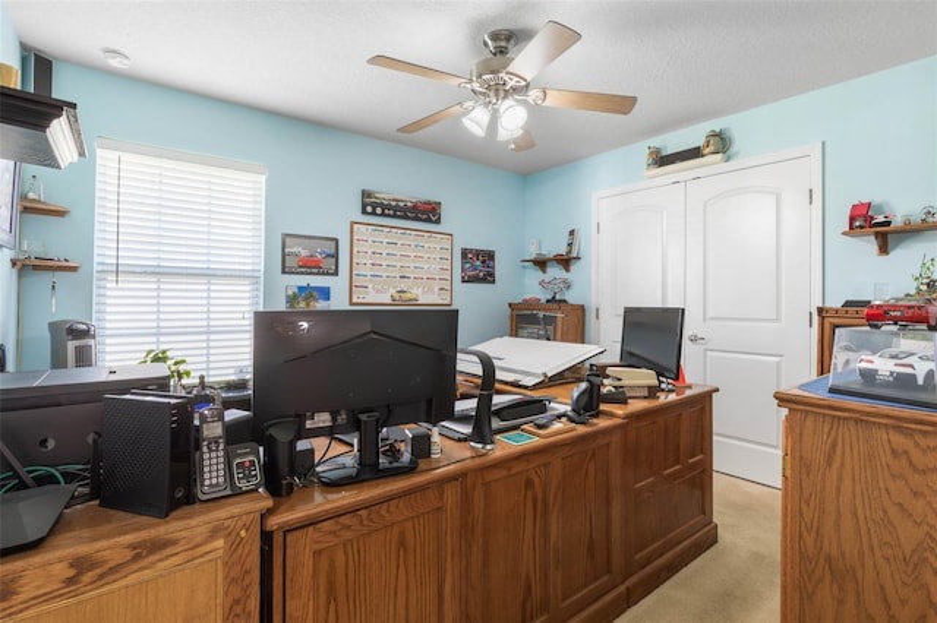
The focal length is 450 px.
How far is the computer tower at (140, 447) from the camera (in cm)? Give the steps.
Edge pixels: (145, 393), (145, 515)
True size parallel to the image plane ≈ 26.6 cm
Apparent size = 515 - 393 = 122 px
Distance from the camera = focal length * true size / apparent size = 450 * 26.6 / 122 = 98.1 cm
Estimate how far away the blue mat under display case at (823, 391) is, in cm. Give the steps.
Edge pixels: (812, 379), (935, 412)
True size parallel to the image plane ≈ 34.1 cm
Apparent size = sqrt((935 - 812)^2 + (412 - 379)^2) = 127 px
Distance from the camera = focal length * true size / apparent size = 450 * 34.1 / 127 = 120.8 cm
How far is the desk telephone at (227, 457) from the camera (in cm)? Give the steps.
Edge pixels: (217, 406), (217, 498)
True size parallel to the image plane ≈ 21.9 cm
Apparent size = 498 - 406 = 92 px
Distance from the camera = focal length * true size / apparent size = 450 * 21.9 / 92 = 107.1 cm
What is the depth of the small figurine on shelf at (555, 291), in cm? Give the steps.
Edge pixels: (538, 286), (572, 286)
True size parallel to the image plane ≈ 34.6 cm
Apparent size = 572 - 538 = 34 px
Distance from the camera = focal length * true size / apparent size = 450 * 34.6 / 34 = 457.9 cm
